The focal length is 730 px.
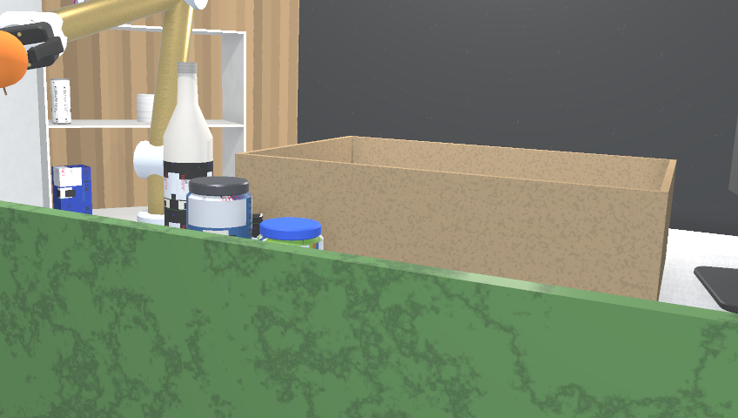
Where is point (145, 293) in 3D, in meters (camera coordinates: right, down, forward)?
(-0.180, 0.068, 0.591)

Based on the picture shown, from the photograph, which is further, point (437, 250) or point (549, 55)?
point (549, 55)

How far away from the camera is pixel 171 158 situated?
1119 mm

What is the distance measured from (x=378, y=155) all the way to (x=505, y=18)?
0.447 m

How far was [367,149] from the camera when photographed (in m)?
1.427

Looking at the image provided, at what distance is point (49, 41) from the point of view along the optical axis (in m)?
0.941

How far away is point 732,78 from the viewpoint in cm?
141.5

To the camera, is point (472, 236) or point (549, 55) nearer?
point (472, 236)

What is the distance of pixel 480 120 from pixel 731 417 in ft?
4.175

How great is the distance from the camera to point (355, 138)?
1434mm

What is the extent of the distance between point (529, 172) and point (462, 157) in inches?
4.98

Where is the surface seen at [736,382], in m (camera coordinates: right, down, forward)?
(0.205, 0.097, 0.408)

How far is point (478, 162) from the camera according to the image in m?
1.342

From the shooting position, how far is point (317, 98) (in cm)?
181.6

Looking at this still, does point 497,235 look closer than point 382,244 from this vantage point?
Yes

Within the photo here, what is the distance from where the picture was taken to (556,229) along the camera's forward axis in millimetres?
913

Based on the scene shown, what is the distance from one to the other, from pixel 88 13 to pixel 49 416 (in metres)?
0.717
